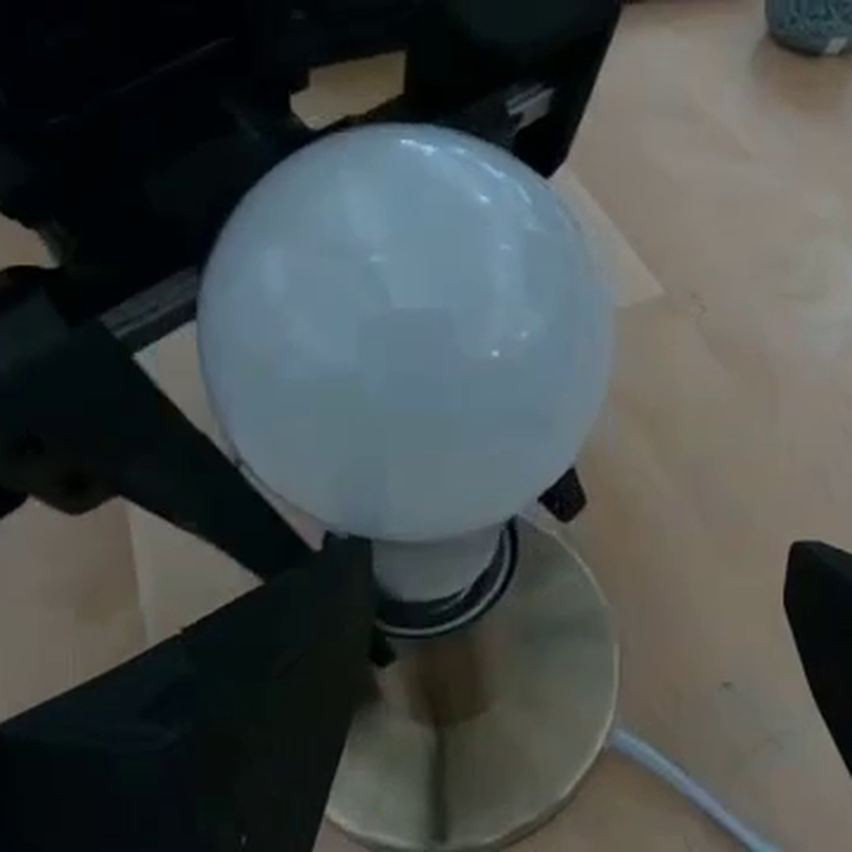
Input: I need to point straight at the bulb at <408, 311>. How much left/right, how much up/down?
Output: The move is 23mm to the left and 36mm up.
